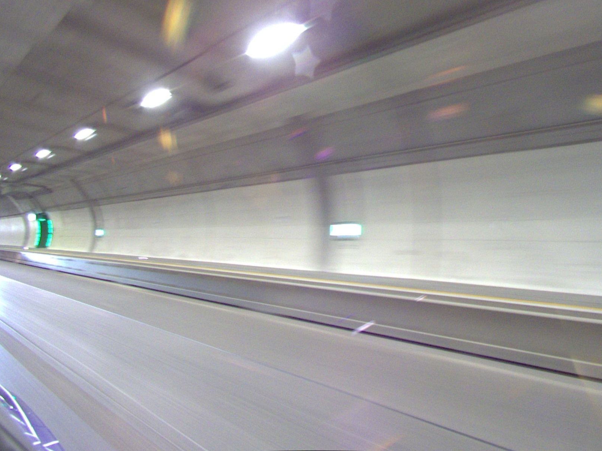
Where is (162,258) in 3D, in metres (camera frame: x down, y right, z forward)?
(1.55, -6.77, 18.78)

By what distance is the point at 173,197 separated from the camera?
1803 cm

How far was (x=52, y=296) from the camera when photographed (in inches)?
368

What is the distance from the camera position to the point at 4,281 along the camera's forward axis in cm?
1275

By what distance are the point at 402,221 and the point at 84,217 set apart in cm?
2393

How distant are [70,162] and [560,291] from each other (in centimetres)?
2057

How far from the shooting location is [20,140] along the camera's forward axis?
15.3 m

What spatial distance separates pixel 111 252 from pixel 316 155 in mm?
17054

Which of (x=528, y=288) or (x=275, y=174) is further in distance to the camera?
(x=275, y=174)

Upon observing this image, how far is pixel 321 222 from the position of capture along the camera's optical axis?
39.5 ft

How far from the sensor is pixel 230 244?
50.3 ft

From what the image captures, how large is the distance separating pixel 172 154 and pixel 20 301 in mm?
8697

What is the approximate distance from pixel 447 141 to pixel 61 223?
30.8 metres

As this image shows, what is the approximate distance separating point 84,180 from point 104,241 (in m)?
3.79

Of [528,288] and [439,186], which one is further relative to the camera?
[439,186]

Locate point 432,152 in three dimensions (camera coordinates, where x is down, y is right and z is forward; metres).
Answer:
(-1.77, 3.26, 9.16)

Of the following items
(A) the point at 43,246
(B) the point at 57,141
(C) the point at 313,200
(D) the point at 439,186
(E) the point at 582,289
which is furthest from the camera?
(A) the point at 43,246

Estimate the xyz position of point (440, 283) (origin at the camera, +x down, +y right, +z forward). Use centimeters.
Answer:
(139, 344, 909)

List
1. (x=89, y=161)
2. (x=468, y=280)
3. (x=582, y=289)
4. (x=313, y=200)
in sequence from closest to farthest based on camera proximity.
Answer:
1. (x=582, y=289)
2. (x=468, y=280)
3. (x=313, y=200)
4. (x=89, y=161)

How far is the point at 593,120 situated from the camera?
6.92m

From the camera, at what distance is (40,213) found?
1279 inches

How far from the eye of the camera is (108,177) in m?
21.1
